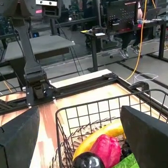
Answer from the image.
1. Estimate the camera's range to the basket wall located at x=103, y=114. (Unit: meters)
0.57
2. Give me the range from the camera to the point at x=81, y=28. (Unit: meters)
3.59
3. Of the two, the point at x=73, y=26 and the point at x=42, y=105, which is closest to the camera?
point at x=42, y=105
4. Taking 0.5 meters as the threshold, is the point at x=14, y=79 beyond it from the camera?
Yes.
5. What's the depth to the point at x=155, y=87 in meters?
2.34
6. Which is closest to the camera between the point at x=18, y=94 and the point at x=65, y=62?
point at x=18, y=94
